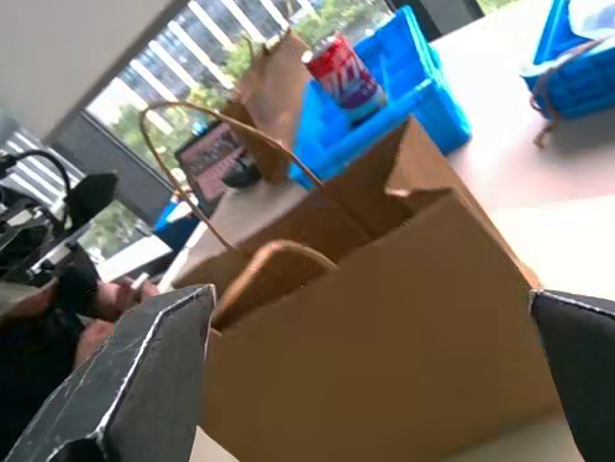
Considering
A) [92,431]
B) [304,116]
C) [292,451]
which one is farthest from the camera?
[304,116]

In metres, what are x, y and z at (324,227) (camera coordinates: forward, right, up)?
(0.320, 0.011, 0.002)

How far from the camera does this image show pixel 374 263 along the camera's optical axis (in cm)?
21.8

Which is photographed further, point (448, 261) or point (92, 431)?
point (448, 261)

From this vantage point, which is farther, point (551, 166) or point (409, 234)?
point (551, 166)

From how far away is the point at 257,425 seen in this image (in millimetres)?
282

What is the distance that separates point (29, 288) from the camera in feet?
1.146

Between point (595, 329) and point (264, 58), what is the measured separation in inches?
27.97

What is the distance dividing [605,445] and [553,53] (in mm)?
426

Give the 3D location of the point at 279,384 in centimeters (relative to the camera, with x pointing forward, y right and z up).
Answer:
(26.3, -1.5, -8.3)

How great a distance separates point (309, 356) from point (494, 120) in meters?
0.343

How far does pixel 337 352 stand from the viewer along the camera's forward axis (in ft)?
0.810

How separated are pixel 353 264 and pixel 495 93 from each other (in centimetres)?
38.0

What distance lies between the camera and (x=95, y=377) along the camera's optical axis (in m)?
0.065

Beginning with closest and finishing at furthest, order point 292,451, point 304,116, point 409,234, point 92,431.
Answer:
point 92,431
point 409,234
point 292,451
point 304,116

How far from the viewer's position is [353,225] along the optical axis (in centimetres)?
31.6

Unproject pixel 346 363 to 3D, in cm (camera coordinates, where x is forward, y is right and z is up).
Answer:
(25.0, 2.0, -6.9)

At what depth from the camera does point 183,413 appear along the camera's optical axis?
0.079 metres

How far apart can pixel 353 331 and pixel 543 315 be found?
14.7cm

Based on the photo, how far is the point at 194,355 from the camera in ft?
0.292

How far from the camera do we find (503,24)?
0.606 m

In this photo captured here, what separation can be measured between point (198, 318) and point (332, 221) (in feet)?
0.749

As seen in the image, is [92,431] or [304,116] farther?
[304,116]
